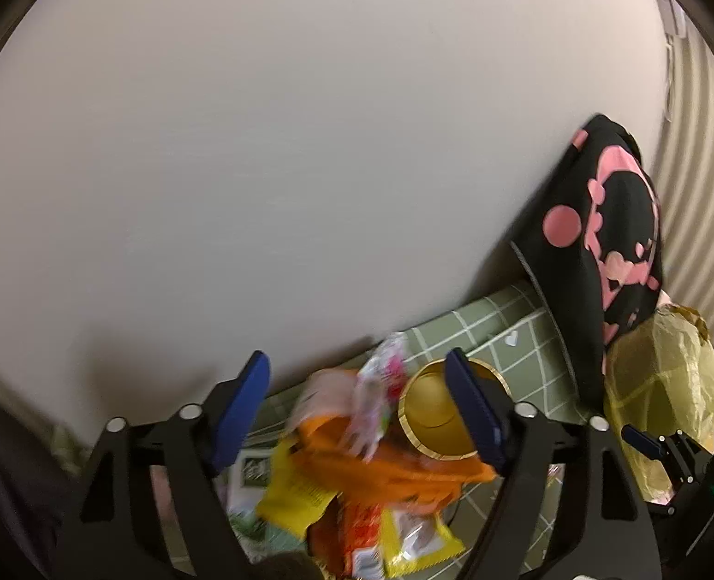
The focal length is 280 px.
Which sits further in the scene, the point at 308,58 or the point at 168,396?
the point at 168,396

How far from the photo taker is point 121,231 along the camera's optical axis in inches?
3.80

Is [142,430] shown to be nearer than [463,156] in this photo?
Yes

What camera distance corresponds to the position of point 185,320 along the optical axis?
0.476 ft

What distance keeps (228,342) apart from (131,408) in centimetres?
11.7

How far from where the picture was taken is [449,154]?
0.164 metres

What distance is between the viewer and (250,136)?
0.105m

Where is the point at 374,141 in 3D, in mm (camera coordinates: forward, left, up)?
(135, -9, 79)

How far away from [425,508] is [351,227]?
180mm

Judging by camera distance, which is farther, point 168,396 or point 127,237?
point 168,396

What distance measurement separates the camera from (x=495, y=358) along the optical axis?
0.786ft

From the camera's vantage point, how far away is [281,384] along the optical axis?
0.230 meters

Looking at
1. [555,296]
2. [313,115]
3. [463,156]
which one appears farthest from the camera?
[555,296]

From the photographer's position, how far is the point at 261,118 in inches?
4.00

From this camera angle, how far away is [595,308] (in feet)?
0.711

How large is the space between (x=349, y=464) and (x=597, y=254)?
35.3 cm

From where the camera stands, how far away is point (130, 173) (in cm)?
8.5

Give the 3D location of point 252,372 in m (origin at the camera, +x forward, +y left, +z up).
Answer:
(0.099, 0.040, -0.031)

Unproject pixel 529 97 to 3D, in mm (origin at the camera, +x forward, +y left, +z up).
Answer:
(160, -142, 157)

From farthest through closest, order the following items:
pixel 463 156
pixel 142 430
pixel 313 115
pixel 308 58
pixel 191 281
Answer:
1. pixel 463 156
2. pixel 191 281
3. pixel 313 115
4. pixel 308 58
5. pixel 142 430

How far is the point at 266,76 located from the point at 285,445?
19.0 centimetres

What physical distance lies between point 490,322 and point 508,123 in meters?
0.188

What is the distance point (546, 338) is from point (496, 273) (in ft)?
0.317
